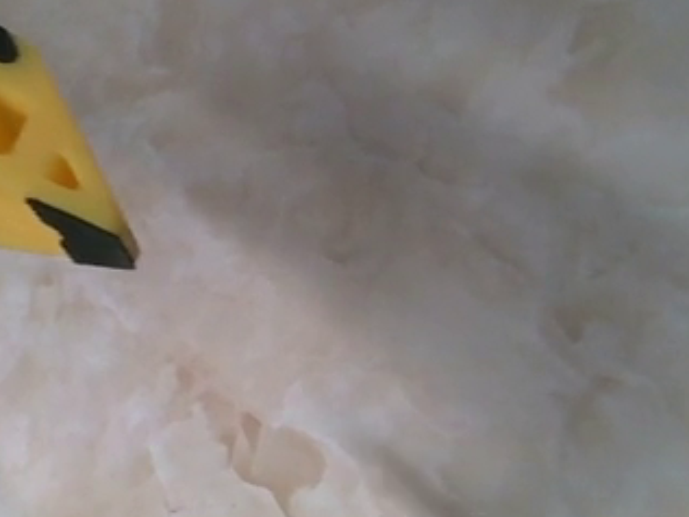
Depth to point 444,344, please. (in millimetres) 290mm.
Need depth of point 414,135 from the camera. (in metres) 0.322m.
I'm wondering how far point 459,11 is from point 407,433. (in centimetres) 15.9cm.
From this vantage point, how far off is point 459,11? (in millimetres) 332mm.
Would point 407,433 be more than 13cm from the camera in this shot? Yes.
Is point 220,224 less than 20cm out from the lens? No.
